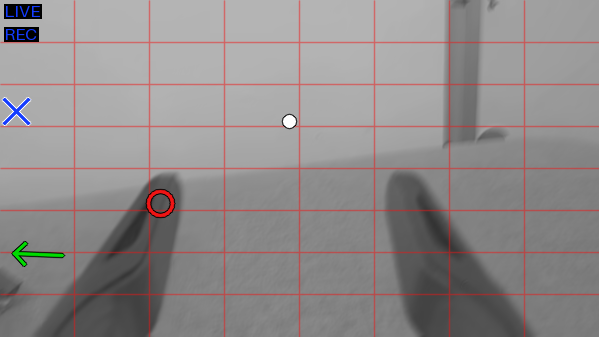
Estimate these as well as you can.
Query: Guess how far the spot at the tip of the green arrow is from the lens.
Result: Measured from the camera, the spot at the tip of the green arrow is 41.4 cm away.
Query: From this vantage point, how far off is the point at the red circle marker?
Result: The distance from the camera to the point at the red circle marker is 9.9 cm.
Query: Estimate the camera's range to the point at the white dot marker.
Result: Measured from the camera, the point at the white dot marker is 65.4 cm away.
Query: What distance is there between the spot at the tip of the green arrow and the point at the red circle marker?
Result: The spot at the tip of the green arrow and the point at the red circle marker are 38.1 cm apart.
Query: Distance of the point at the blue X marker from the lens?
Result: From the lens, the point at the blue X marker is about 59.8 cm away.
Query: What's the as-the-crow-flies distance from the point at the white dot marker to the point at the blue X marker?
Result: Taking depth into account, the point at the white dot marker and the point at the blue X marker are 33.7 cm apart.
